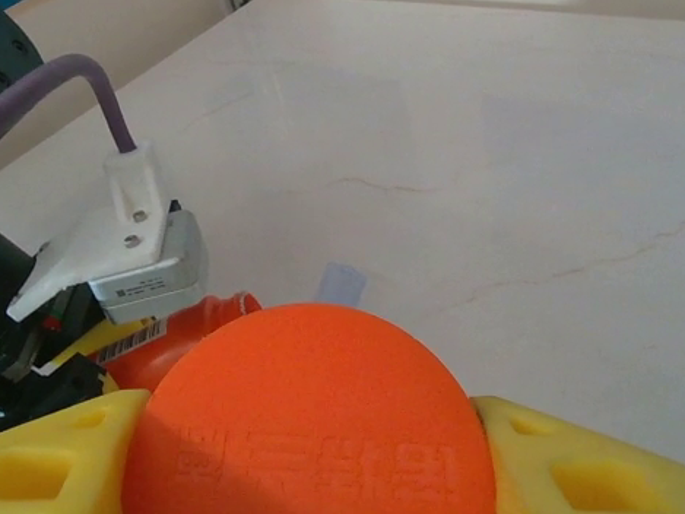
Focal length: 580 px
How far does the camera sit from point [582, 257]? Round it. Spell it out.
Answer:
thirty-five centimetres
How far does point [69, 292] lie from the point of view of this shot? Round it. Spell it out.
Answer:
twenty-four centimetres
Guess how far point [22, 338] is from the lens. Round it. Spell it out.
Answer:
twenty-two centimetres
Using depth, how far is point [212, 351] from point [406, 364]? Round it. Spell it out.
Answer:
three centimetres
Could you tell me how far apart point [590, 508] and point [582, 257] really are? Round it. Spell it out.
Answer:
thirty-one centimetres
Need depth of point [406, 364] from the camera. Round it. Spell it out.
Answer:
eight centimetres
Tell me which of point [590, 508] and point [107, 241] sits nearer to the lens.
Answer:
point [590, 508]
